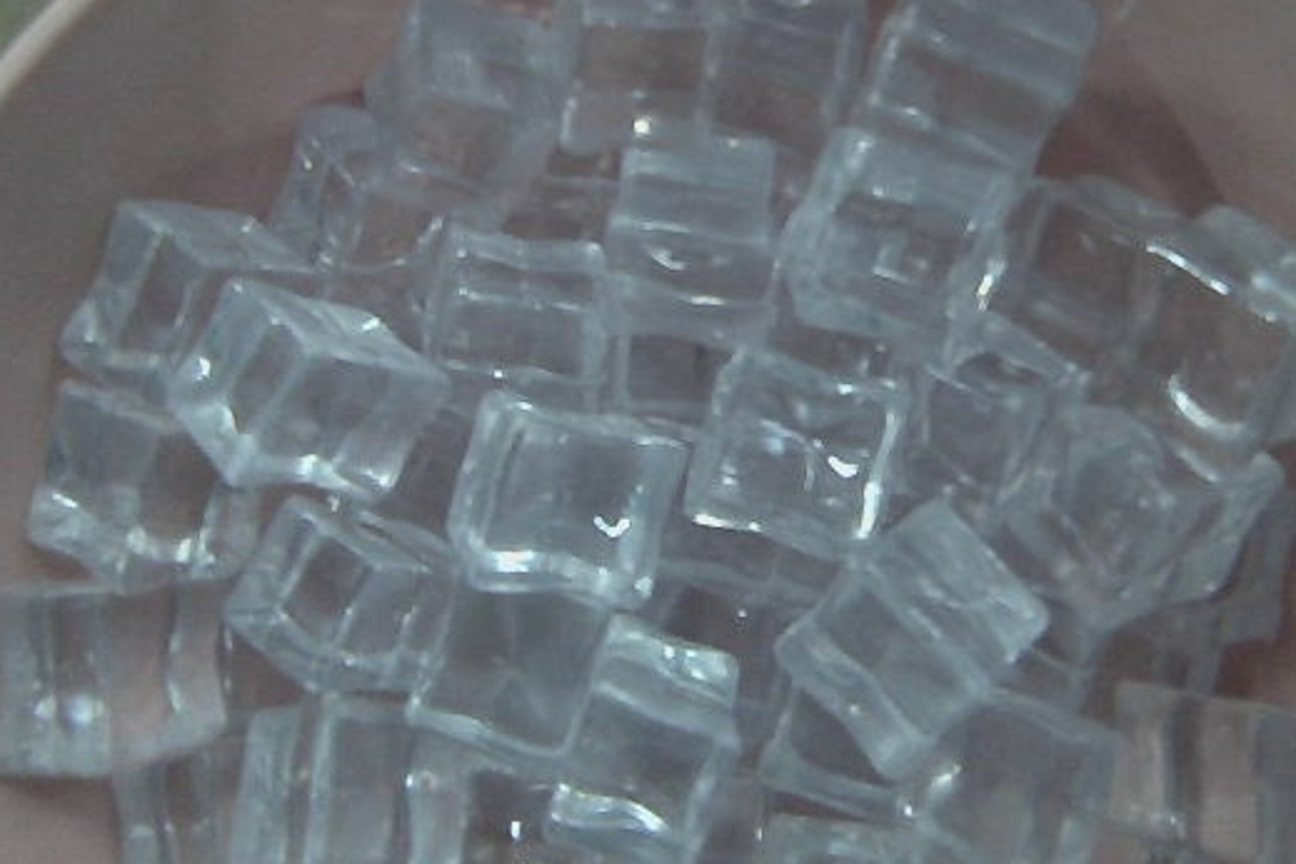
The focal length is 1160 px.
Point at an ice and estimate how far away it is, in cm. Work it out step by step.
Pixel: (133, 500)
Opposite edges: (97, 575), (179, 426)
Apparent size = √((179 − 97)² + (575 − 426)²) = 170 px
Actual size ≈ 2.3 cm
Distance = focal length × actual size ÷ apparent size = 1160 × 2.3 ÷ 170 = 15.7 cm
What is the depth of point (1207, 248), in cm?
14.3
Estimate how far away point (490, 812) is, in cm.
15.6
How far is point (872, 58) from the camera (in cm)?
14.6
